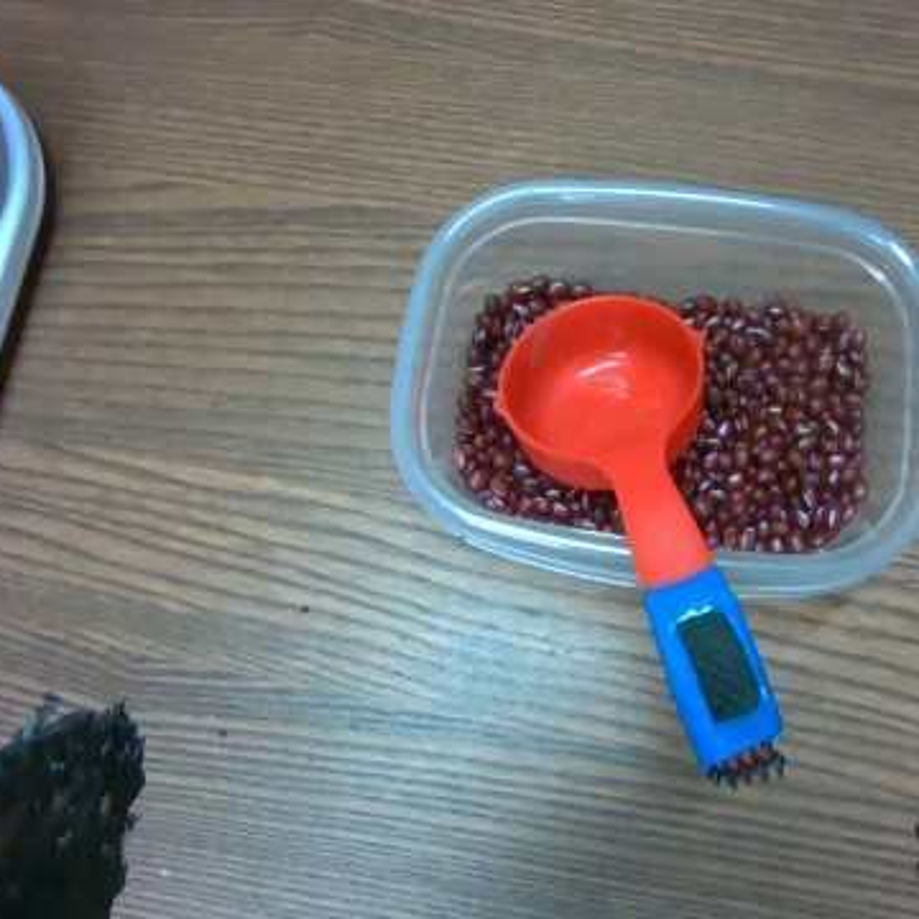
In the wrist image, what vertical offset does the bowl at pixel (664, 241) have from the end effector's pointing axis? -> 0.023 metres up relative to the gripper axis.
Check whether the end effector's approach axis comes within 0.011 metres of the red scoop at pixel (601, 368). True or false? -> False.
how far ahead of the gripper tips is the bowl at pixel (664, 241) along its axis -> 0.203 metres.
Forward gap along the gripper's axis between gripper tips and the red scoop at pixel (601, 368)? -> Approximately 0.198 metres.
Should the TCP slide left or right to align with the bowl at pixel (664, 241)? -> Should be right.
